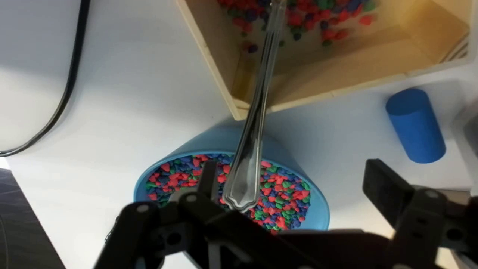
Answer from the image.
[request] Reading across the image the way English is read, which one comes later, the slender silvery metal utensil near <241, 187> or the blue cylinder near <409, 107>?
[reply] The blue cylinder
[request] Which way would a fan aimed from the blue cylinder near <409, 107> at the slender silvery metal utensil near <241, 187> push the air, right or left as seen by the camera?
[reply] Left
[request] Would the slender silvery metal utensil near <241, 187> have a smaller row number than the blue cylinder near <409, 107> in an image array where row 0 is the top?
[reply] No
[request] If the robot collected items in top-down order as shown in the photo, which of the slender silvery metal utensil near <241, 187> or the blue cylinder near <409, 107> would be collected later?
[reply] The slender silvery metal utensil
